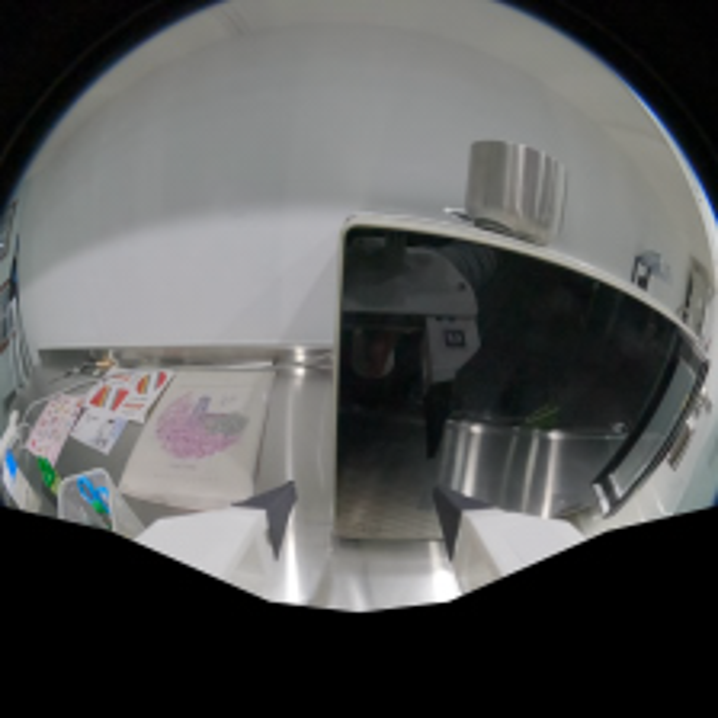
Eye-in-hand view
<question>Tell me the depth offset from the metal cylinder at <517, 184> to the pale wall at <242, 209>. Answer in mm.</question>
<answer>~287 millimetres</answer>
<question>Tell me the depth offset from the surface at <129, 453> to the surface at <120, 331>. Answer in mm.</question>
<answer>~169 millimetres</answer>
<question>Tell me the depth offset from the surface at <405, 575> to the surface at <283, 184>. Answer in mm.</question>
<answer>~154 millimetres</answer>
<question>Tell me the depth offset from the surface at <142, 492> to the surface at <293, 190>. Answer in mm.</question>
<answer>~129 millimetres</answer>
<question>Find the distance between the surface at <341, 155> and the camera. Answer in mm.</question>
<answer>~358 millimetres</answer>
